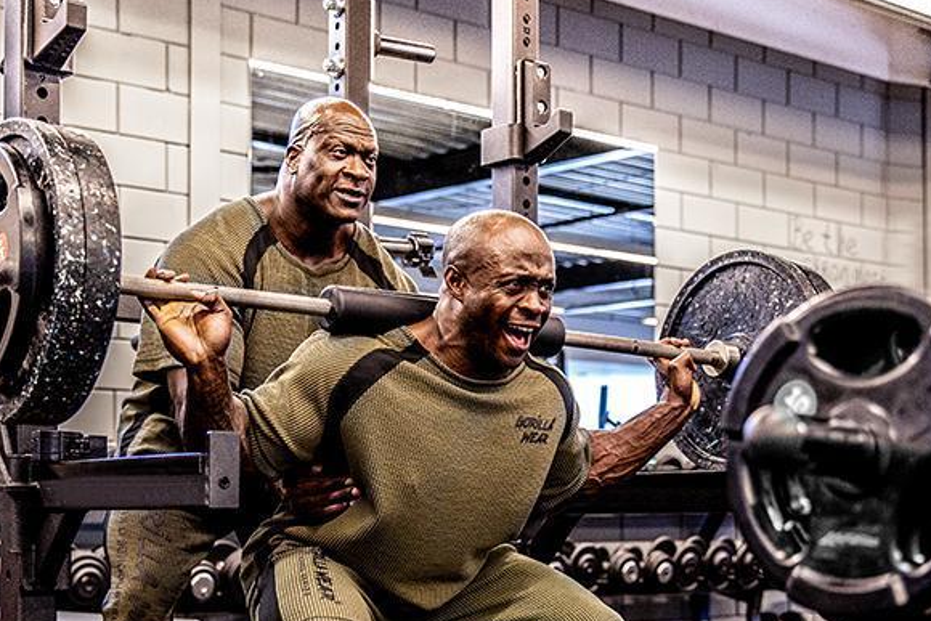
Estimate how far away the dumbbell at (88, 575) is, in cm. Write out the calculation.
Edge pixels: (85, 549), (85, 609)
Real span ~ 18.9 cm
Apparent span = 609 - 549 = 60 px
Focal length ~ 1530 px
Depth = focal length * real span / apparent span = 1530 * 18.9 / 60 = 481.9 cm
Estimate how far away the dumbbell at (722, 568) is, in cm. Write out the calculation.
Edge pixels: (720, 539), (719, 590)
Real span ~ 21.8 cm
Apparent span = sqrt((720 - 719)**2 + (590 - 539)**2) = 51 px
Depth = focal length * real span / apparent span = 1530 * 21.8 / 51 = 654.0 cm
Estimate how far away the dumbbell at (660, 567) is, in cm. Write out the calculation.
Edge pixels: (661, 536), (660, 592)
Real span ~ 22.7 cm
Apparent span = sqrt((661 - 660)**2 + (592 - 536)**2) = 56 px
Depth = focal length * real span / apparent span = 1530 * 22.7 / 56 = 620.2 cm
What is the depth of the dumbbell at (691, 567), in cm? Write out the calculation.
Edge pixels: (692, 537), (687, 590)
Real span ~ 22.6 cm
Apparent span = sqrt((692 - 687)**2 + (590 - 537)**2) = 53 px
Depth = focal length * real span / apparent span = 1530 * 22.6 / 53 = 652.4 cm
